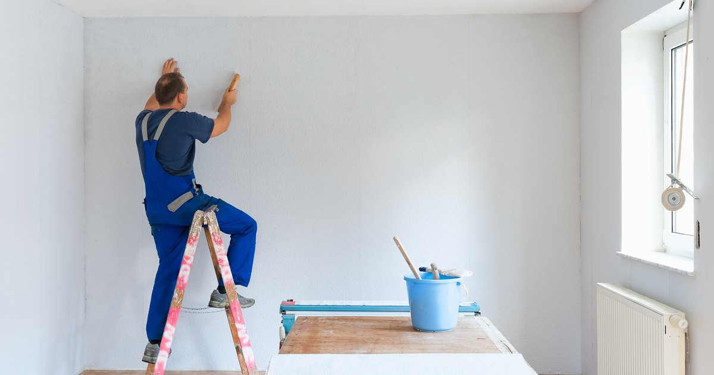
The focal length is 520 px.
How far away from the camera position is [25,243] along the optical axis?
2.88m

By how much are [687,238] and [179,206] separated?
2.65 metres

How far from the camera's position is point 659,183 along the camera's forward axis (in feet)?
9.37

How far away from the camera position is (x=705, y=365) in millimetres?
2119

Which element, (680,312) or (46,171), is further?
(46,171)

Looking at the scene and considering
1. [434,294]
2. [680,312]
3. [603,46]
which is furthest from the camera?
[603,46]

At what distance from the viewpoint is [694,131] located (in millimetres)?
2215

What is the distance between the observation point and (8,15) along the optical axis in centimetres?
272

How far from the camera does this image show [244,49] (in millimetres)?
3414

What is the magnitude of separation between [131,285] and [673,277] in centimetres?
314

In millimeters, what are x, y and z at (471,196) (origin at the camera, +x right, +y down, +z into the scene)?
(752, 57, 3408)

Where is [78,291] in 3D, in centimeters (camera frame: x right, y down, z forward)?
(-182, 68, 339)

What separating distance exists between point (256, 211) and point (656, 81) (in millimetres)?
2494

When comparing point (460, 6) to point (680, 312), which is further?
point (460, 6)

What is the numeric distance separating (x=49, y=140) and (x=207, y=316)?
1.45 m

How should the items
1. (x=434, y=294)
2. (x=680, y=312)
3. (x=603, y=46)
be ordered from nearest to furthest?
1. (x=434, y=294)
2. (x=680, y=312)
3. (x=603, y=46)

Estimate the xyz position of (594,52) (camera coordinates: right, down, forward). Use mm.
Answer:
(1448, -821, 3162)

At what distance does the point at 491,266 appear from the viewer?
3.41m

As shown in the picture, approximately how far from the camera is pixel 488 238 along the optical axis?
3.41 m

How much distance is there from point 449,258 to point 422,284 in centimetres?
166

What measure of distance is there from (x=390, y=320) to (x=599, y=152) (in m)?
1.88

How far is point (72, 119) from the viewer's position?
333 centimetres

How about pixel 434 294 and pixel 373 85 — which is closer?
pixel 434 294
